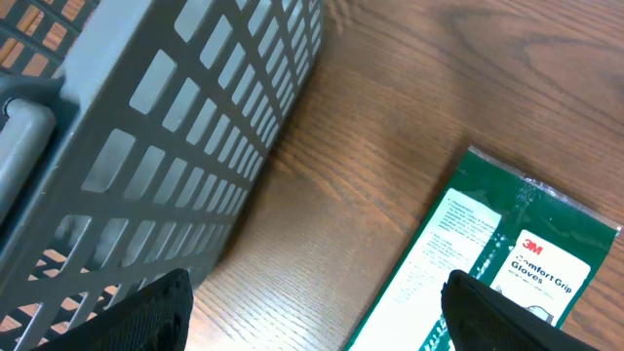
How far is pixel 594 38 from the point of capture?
34.7cm

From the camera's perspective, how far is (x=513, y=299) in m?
0.27

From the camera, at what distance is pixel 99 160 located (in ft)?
0.41

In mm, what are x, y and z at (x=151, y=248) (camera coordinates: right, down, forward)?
(-102, 45, 197)

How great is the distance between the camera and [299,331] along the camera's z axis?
32.2cm

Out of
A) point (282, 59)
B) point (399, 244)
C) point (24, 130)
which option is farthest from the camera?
point (399, 244)

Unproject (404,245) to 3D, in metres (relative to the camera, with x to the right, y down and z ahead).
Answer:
(0.093, 0.071, 0.327)

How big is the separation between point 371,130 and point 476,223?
0.14 meters

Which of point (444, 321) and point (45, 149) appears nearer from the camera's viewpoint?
point (45, 149)

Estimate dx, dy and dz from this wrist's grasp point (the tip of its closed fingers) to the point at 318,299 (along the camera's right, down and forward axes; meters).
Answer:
(0.005, 0.094, 0.231)

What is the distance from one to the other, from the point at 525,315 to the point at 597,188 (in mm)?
345

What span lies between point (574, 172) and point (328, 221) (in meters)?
0.26

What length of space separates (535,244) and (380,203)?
0.14 metres

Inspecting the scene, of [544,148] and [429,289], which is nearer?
[429,289]

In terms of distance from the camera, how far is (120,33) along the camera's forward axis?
0.11m

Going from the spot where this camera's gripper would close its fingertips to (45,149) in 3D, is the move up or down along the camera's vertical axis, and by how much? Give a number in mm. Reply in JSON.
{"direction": "up", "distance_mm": 43}

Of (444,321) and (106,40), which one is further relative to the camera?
(444,321)

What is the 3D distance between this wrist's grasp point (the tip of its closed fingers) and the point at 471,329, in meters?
0.04

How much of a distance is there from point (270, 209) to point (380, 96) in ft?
0.59

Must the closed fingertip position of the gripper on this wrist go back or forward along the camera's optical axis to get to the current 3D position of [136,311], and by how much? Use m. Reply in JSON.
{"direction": "back", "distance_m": 0.024}

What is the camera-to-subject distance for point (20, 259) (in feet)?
0.36

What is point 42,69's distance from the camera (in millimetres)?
410

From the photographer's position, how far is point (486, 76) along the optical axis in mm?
353

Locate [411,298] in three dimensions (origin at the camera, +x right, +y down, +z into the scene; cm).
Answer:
(8.9, 11.1, 28.6)

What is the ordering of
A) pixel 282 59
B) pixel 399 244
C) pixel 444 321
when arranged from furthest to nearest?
1. pixel 399 244
2. pixel 444 321
3. pixel 282 59

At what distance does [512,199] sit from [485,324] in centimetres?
25.4

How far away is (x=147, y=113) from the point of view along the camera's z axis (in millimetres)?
136
